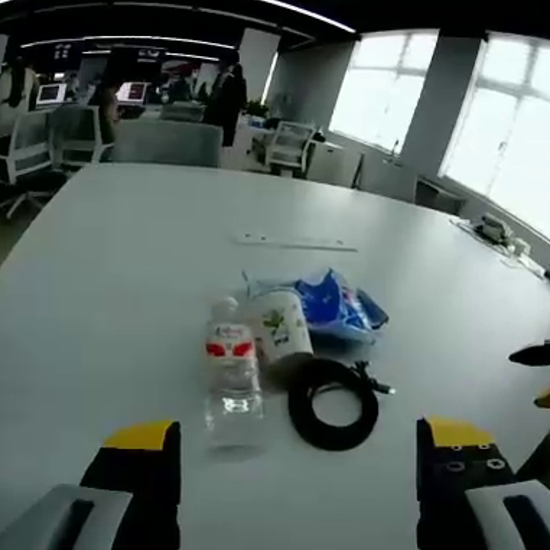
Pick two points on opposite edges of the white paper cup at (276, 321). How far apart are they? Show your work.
Real span ~ 8.6 cm
Edges: (267, 293), (293, 367)
Apparent span = sqrt((293 - 267)**2 + (367 - 293)**2) = 78 px
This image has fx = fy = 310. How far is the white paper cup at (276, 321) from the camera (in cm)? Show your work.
Distance = focal length * real span / apparent span = 310 * 8.6 / 78 = 34.2 cm
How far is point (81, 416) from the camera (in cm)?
21.2
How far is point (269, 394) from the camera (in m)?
0.31
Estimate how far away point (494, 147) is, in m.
2.17
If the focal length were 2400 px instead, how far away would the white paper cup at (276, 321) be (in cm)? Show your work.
Distance = focal length * real span / apparent span = 2400 * 8.6 / 78 = 264.6 cm
